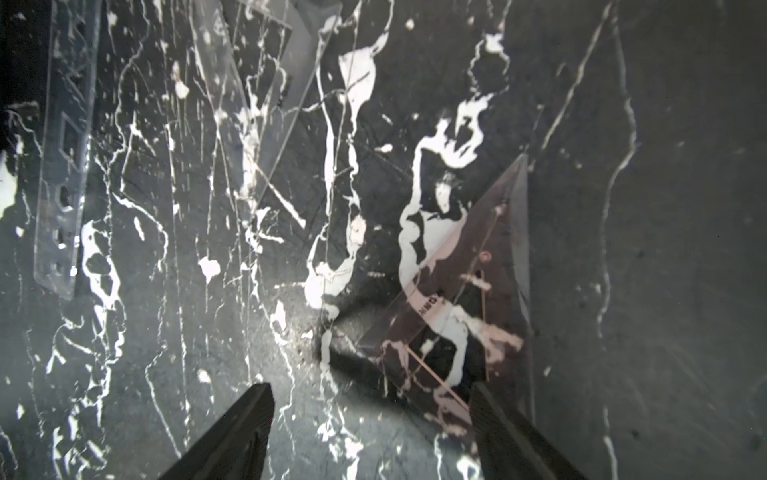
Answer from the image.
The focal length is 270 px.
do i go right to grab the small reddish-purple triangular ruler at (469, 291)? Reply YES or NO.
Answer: YES
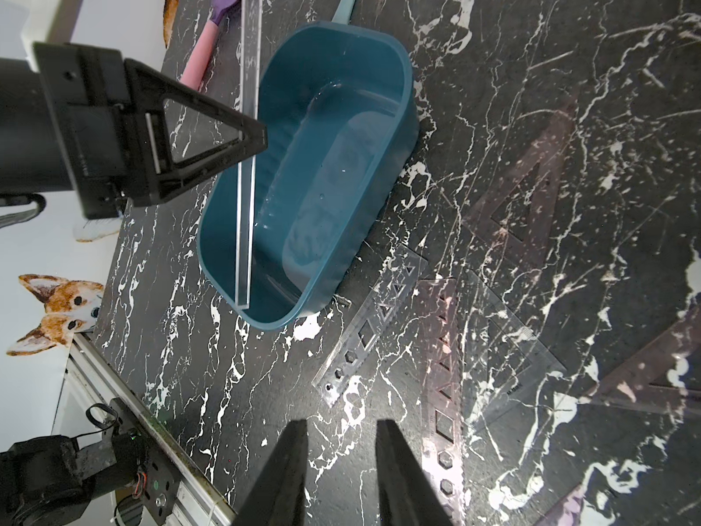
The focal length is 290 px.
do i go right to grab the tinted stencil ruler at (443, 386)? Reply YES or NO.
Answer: YES
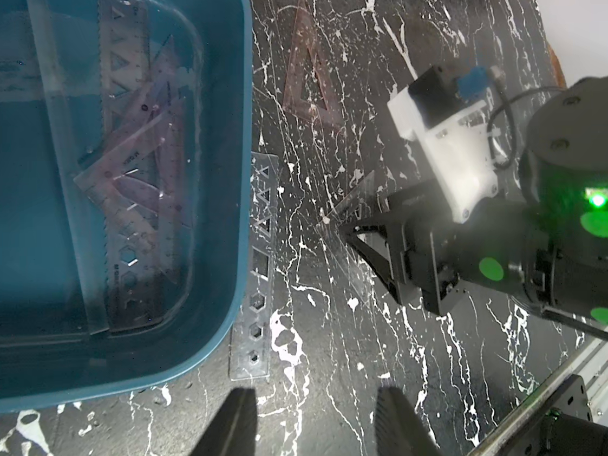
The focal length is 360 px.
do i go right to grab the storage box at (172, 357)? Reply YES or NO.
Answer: NO
